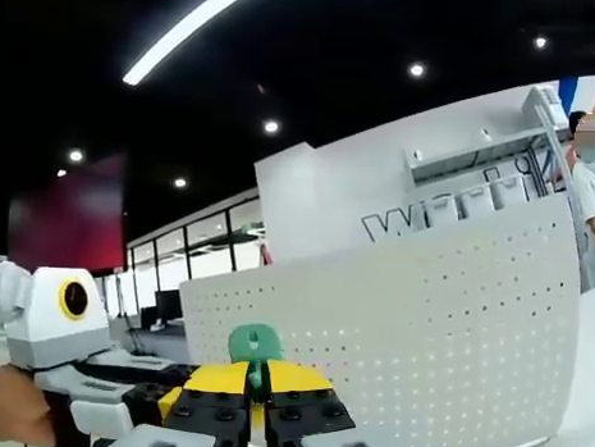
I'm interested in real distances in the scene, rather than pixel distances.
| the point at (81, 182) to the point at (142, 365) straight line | 80 cm. |
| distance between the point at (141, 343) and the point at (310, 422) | 300 cm. |
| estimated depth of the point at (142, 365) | 13 cm. |
